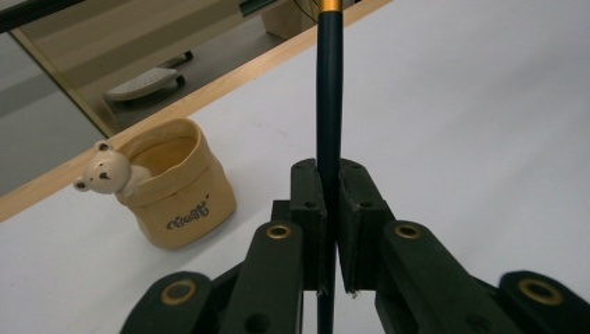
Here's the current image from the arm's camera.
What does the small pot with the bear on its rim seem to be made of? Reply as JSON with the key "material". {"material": "ceramic or resin"}
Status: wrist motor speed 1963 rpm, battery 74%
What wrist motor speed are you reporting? 1963 rpm
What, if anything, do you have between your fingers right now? A slim, dark stick-like object
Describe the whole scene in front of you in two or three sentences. My black gripper is holding a thin dark rod with a gold-coloured band upright over a white tabletop with a wooden edge. To the left stands a tan, sack-shaped pot with a little bear peeking over its rim. Beyond the table edge, part of the room and a grey floor can be seen.
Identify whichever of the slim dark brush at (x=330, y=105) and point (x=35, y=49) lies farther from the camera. Point (x=35, y=49).
